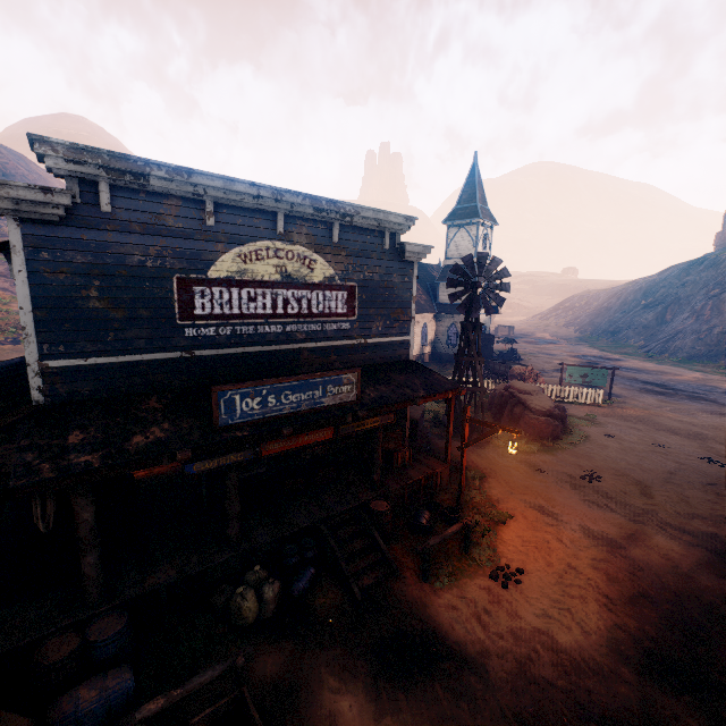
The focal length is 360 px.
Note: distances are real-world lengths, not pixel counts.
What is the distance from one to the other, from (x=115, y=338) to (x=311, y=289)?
15.5 feet

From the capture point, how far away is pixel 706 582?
860cm

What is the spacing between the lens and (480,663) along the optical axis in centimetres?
657

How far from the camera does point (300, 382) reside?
7980 mm

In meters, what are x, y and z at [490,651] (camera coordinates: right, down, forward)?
(2.39, 5.40, 6.79)

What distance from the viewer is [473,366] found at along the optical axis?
17641mm

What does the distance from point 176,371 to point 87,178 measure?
3.99 metres

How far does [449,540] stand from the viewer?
9852 mm

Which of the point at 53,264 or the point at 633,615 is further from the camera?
the point at 633,615

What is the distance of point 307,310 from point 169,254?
358cm

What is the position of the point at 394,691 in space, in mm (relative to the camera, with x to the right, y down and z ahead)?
(522, 5492, 6070)

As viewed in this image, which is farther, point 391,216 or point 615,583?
point 391,216

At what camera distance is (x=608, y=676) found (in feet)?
21.0

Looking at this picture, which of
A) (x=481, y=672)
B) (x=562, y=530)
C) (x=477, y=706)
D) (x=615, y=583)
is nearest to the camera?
(x=477, y=706)

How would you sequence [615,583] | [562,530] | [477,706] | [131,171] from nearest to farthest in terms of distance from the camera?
1. [477,706]
2. [131,171]
3. [615,583]
4. [562,530]

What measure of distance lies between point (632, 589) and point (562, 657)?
3003 millimetres

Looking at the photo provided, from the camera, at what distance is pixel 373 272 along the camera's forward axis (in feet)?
37.0

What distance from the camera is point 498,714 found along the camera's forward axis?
5777mm

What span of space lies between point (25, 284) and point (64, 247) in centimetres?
90

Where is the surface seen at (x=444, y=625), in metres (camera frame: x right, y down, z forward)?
(1.63, 5.28, 7.30)

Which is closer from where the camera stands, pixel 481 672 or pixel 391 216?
pixel 481 672

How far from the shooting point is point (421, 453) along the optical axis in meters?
12.9

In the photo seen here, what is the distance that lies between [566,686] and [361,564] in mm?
4253
